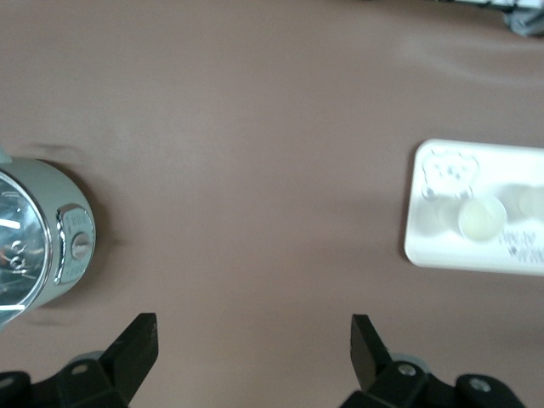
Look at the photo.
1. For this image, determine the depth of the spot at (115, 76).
~55.6 centimeters.
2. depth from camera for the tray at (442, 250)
~59.8 centimeters.
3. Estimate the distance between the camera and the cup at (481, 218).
~53.5 centimeters.
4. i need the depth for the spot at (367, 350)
~12.0 centimeters.
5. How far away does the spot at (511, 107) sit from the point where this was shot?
~57.9 centimeters.
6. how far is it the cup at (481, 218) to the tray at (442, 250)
~9.3 centimeters.
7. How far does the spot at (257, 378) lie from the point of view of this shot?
~61.5 centimeters.
